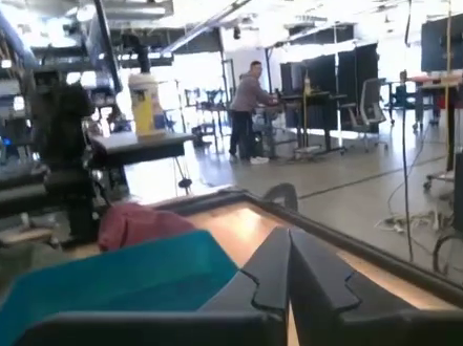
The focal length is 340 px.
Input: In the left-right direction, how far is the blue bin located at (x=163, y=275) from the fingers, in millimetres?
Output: Maybe 149 mm to the left.
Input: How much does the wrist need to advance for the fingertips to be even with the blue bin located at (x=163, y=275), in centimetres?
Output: About 32.0 cm along the axis.
